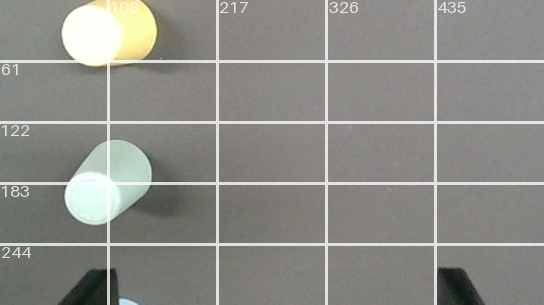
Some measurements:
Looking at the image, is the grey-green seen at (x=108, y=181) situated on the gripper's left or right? left
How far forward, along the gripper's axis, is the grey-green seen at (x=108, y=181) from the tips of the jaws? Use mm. ~368 mm
